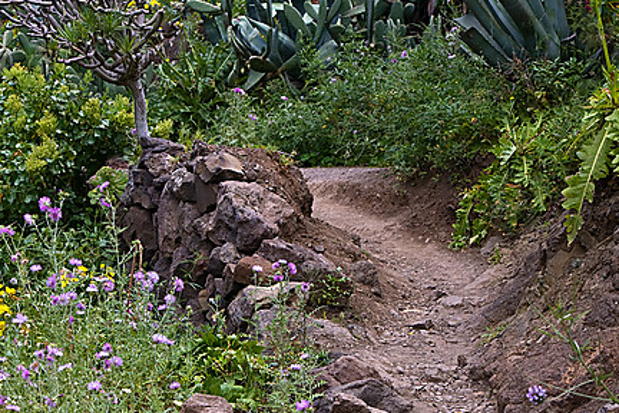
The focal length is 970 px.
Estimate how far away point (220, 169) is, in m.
5.535
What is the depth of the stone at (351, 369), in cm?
402.3
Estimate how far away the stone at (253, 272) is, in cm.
491.0
